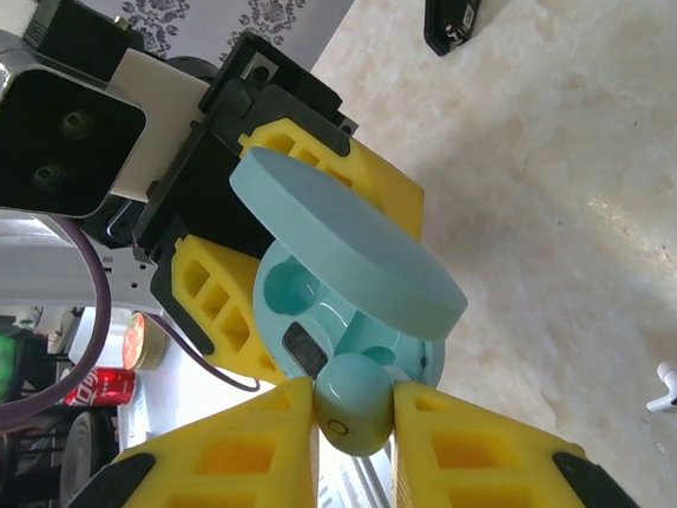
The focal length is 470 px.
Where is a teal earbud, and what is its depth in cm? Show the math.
Pixel: (356, 404)
Edge pixels: (353, 353), (353, 455)
Apparent size = 455 - 353 = 102 px
Real size ≈ 1.9 cm
Distance = focal length * real size / apparent size = 470 * 1.9 / 102 = 8.8 cm
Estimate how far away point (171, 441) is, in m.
0.07
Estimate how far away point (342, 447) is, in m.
0.09
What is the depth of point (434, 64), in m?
0.48
